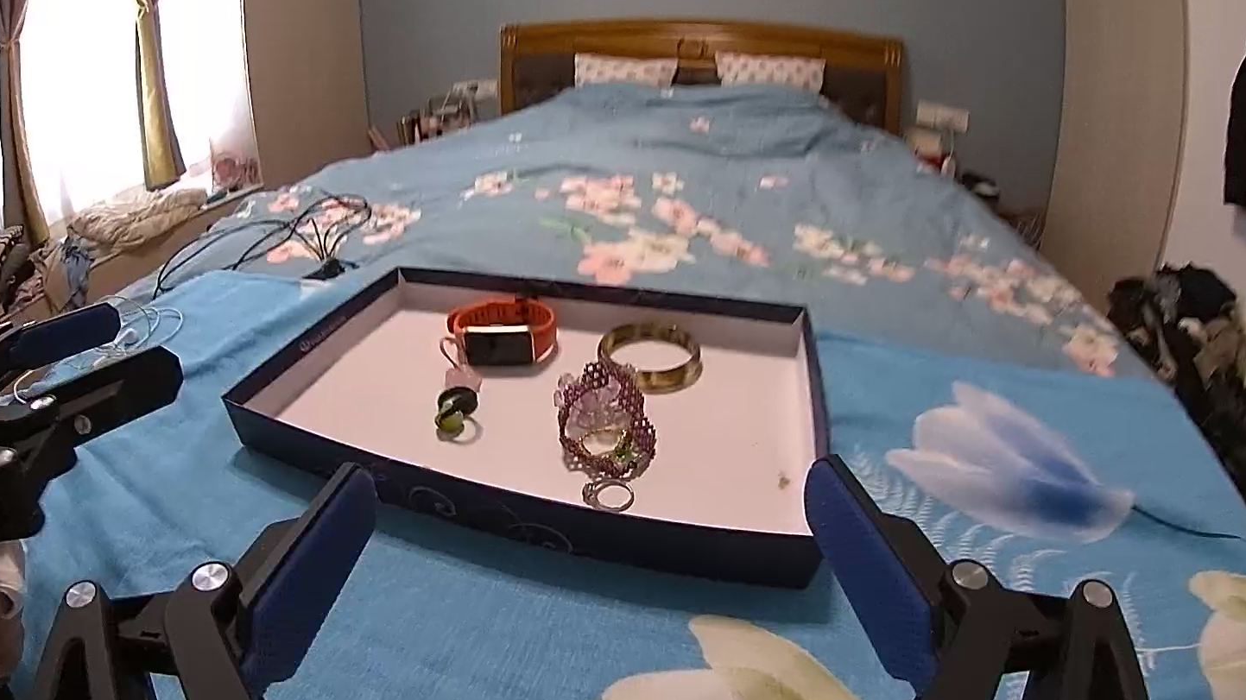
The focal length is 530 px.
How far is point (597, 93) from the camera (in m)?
1.923
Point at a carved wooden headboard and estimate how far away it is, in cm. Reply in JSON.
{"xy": [534, 66], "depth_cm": 222.8}
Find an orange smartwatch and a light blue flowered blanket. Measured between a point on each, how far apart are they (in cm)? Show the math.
Orange smartwatch: pixel (496, 331), depth ≈ 30.8 cm
Light blue flowered blanket: pixel (486, 690), depth ≈ 14.4 cm
Offset in the image plane ≈ 11.8 cm
Depth offset = 30.8 - 14.4 = 16.4 cm
Straight-line distance = √(offset in the image plane² + depth offset²) = √(11.8² + 16.4²) = 20.2 cm
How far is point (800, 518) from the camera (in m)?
0.206
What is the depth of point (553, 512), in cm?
18.5
